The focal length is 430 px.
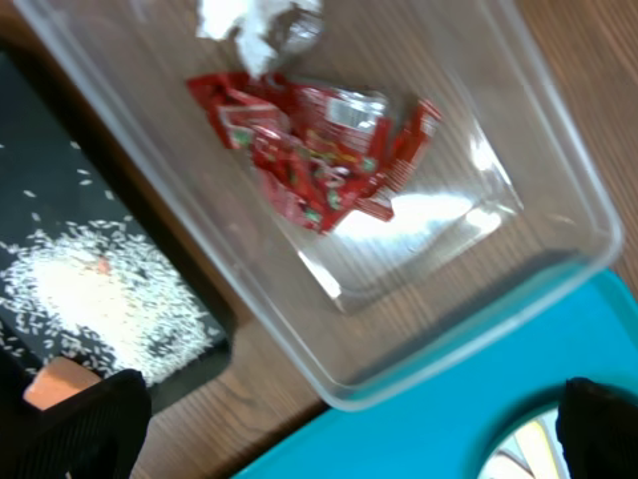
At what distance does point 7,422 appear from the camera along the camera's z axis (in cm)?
33.4

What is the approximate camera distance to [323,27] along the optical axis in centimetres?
28.5

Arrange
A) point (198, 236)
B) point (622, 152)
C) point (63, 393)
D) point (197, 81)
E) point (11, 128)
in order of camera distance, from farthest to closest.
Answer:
point (63, 393), point (11, 128), point (622, 152), point (197, 81), point (198, 236)

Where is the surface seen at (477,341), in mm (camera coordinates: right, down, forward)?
(87, 56, 230)

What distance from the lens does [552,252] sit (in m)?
0.31

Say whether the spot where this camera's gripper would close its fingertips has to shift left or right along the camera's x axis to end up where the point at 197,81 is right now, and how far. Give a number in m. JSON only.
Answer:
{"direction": "left", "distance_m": 0.081}

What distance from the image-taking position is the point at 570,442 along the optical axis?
8.7 centimetres

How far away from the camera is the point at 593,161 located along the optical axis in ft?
0.96

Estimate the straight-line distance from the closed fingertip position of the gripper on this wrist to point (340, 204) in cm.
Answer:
19.6

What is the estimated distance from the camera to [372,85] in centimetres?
29.2

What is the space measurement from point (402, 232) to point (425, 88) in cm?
10.2

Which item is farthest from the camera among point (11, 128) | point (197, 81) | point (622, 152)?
point (11, 128)

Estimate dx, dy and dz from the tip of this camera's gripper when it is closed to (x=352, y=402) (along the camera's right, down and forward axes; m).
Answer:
(0.012, 0.057, 0.146)

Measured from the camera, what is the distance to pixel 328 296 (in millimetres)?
332

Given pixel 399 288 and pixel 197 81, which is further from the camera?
pixel 399 288

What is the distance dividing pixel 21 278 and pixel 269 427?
222 mm

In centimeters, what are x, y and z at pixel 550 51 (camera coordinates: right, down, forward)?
(15.7, -12.7, 27.9)

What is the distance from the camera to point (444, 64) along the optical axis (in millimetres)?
286

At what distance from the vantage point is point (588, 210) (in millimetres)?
218

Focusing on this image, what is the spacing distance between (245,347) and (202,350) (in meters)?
0.03

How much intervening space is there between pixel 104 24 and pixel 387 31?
0.19 m

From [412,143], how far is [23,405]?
354 mm

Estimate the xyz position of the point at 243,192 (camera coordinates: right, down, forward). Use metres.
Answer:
(-0.053, -0.034, 0.316)

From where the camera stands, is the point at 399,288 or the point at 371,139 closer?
the point at 371,139

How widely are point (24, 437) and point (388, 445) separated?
1.109 ft

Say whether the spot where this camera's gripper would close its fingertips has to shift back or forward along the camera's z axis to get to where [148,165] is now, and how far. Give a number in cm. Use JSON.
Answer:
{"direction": "forward", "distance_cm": 11.9}

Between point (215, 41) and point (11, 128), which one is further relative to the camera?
point (11, 128)
